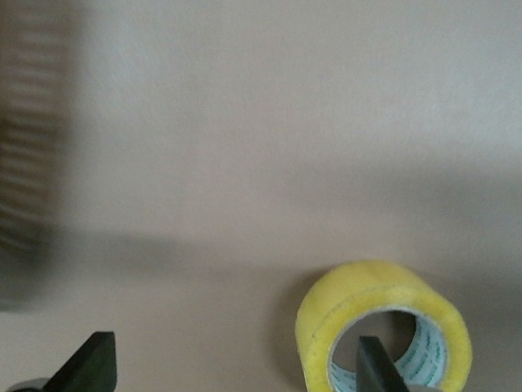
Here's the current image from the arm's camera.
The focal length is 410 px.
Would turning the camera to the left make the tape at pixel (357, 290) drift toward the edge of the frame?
yes
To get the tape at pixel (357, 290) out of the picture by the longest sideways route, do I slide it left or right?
left
